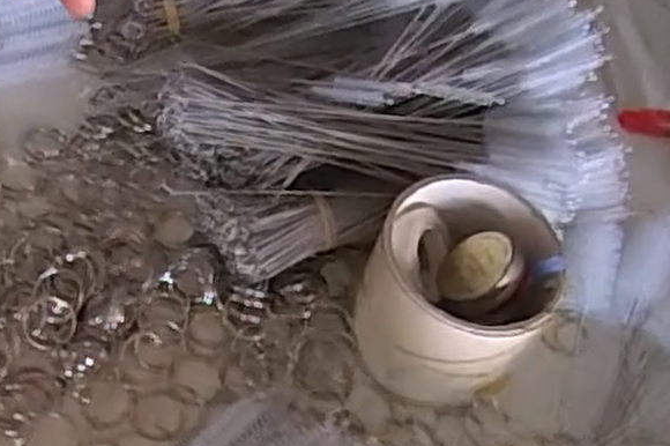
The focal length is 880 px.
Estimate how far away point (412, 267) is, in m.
0.375
